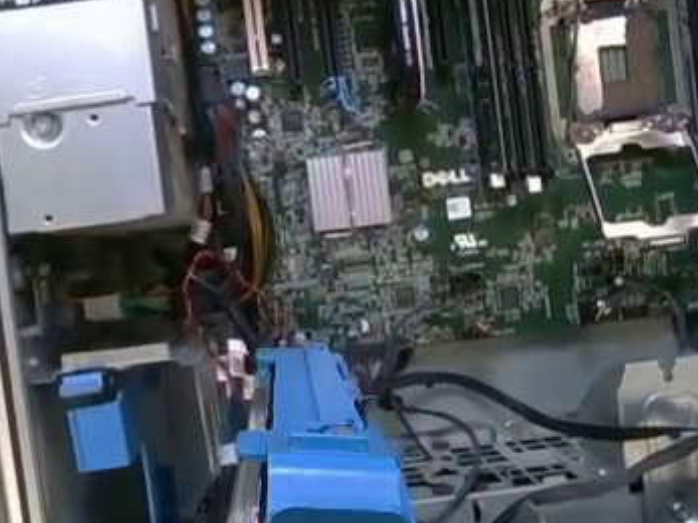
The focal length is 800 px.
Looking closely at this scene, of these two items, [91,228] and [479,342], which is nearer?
[91,228]

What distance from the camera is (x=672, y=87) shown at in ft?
1.575

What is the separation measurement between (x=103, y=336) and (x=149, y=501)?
0.273 ft

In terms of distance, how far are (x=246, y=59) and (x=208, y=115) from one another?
8.0 cm

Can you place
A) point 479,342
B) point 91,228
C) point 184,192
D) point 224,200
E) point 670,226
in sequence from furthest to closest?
1. point 479,342
2. point 670,226
3. point 224,200
4. point 184,192
5. point 91,228

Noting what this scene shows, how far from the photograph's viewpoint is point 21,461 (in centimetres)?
30.1

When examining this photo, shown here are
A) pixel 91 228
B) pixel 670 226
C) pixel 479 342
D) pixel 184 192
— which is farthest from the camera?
pixel 479 342

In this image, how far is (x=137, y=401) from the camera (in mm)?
338

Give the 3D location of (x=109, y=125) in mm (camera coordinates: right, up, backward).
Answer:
(-95, 54, -307)

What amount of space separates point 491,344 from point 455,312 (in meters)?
0.031

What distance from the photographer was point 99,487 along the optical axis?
377mm

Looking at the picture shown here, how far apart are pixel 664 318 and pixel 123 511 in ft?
1.082

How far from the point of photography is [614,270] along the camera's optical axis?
48.0 centimetres

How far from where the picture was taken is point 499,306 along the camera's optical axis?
1.563ft

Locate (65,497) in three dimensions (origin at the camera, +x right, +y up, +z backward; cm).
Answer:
(-12.8, -10.7, -34.5)

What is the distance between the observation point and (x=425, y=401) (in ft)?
1.584

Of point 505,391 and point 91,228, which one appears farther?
point 505,391

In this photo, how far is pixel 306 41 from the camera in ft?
1.517

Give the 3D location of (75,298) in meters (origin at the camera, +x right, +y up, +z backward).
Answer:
(-0.127, -0.017, -0.357)

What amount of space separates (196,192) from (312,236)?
77 mm

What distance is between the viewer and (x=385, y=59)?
18.29 inches

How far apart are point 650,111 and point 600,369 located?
0.493ft

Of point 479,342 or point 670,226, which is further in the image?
point 479,342
